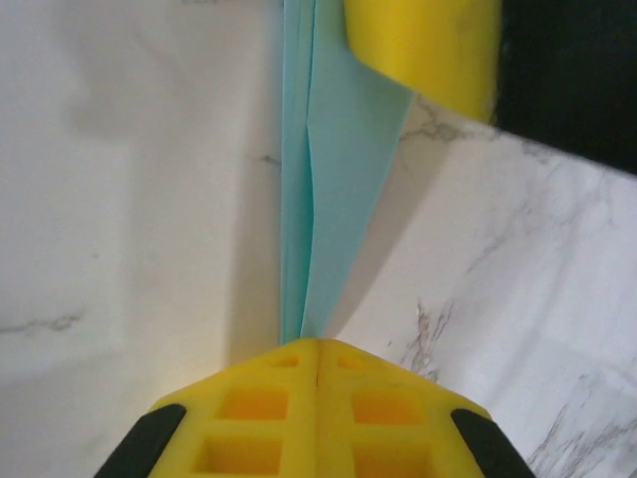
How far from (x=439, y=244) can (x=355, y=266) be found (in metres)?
0.028

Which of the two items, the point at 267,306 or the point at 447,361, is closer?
the point at 267,306

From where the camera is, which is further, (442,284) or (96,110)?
(442,284)

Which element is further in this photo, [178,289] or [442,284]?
[442,284]

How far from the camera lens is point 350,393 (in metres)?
0.069

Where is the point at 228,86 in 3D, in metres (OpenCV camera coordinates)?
(-0.016, -0.027, 0.072)

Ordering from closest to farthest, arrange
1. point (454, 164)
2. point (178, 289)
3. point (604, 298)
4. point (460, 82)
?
point (460, 82), point (178, 289), point (454, 164), point (604, 298)

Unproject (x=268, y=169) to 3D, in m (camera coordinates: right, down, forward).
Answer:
(-0.010, -0.013, 0.079)

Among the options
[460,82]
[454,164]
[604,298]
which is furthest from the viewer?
[604,298]

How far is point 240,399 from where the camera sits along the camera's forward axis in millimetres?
70

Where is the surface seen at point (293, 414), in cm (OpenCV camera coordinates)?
(-0.4, 2.6, 6.1)

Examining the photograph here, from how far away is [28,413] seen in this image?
6.5 cm

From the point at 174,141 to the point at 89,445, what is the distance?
5.5 cm

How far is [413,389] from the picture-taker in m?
0.069

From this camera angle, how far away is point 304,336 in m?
0.093

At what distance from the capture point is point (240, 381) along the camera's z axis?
0.234 ft

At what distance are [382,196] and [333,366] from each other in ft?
0.132

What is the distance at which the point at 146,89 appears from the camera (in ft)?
0.212

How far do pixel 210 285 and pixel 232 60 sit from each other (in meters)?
0.040

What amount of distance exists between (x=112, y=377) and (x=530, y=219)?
4.90 inches

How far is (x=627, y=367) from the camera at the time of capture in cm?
21.1

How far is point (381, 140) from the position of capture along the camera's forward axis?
0.091 m

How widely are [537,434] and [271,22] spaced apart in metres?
0.181
